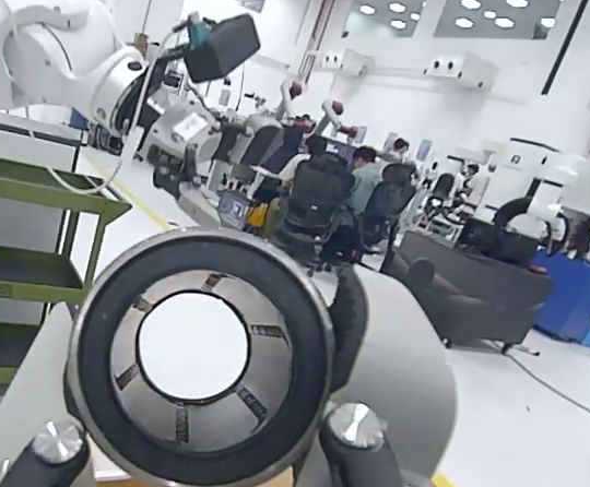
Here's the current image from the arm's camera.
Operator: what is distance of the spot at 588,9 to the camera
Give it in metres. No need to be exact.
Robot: Around 5.42 m.
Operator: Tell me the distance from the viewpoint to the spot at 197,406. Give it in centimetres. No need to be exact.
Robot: Around 10 cm.
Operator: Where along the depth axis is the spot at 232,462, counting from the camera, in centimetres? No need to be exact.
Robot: Around 10 cm.
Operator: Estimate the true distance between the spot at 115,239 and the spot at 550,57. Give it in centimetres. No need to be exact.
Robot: Around 465 cm.
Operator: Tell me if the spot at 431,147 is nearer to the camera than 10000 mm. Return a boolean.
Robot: True
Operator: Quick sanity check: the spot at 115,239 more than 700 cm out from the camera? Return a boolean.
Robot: False
